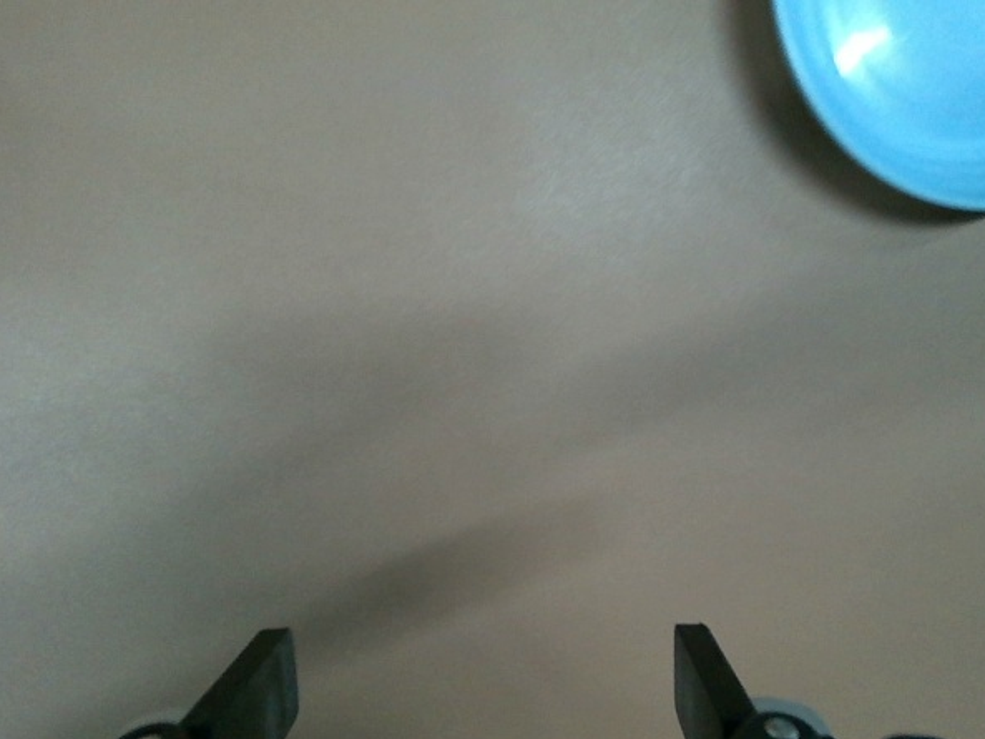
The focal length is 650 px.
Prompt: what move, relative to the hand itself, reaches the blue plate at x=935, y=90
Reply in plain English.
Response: To touch the blue plate at x=935, y=90, the robot must shift its gripper 18.1 centimetres to the right, 17.6 centimetres up and 11.9 centimetres forward.

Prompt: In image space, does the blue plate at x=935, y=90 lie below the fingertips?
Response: No.

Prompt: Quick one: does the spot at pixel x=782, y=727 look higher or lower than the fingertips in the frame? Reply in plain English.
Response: The spot at pixel x=782, y=727 is lower in the frame.

